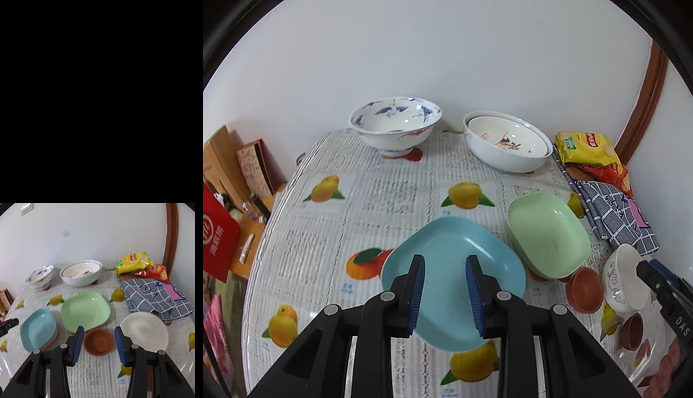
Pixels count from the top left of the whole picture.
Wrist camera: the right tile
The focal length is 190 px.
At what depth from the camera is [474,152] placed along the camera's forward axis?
0.345 metres

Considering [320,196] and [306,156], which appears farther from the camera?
[306,156]

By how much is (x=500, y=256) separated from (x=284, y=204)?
0.372 m

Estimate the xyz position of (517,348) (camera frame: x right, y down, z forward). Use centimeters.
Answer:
(2.4, 4.6, 4.8)

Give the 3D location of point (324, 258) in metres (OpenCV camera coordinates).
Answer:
(-0.165, 0.062, 0.215)

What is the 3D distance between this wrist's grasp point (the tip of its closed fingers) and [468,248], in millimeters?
110

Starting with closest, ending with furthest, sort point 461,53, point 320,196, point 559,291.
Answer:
point 559,291 → point 320,196 → point 461,53

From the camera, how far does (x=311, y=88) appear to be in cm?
31.3

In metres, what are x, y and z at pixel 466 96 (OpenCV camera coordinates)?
(0.052, -0.281, 0.391)

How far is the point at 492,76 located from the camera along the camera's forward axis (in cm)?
34.7

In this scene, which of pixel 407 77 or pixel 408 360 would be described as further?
pixel 407 77

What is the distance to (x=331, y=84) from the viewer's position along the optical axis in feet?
1.057

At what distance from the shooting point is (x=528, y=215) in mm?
301

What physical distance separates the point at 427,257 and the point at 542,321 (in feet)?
0.584

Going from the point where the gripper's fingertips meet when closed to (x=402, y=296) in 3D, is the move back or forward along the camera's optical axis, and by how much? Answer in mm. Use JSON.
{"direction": "back", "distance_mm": 55}

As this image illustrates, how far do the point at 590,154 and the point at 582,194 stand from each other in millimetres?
121

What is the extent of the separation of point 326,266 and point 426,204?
175mm

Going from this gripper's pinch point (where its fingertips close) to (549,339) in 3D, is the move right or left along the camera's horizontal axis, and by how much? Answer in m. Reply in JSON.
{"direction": "right", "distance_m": 0.043}

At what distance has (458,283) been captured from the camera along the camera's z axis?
215 millimetres

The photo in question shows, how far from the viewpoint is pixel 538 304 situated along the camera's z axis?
209mm

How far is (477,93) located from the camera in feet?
1.260

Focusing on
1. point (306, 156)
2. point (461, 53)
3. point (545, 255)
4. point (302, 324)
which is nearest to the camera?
point (302, 324)

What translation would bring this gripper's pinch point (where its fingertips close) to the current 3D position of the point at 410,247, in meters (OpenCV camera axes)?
(-0.041, 0.006, 0.089)

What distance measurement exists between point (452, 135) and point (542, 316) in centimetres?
43.7

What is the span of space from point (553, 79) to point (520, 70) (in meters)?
0.099

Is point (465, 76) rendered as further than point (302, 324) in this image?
Yes

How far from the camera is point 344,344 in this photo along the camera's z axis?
0.173 ft
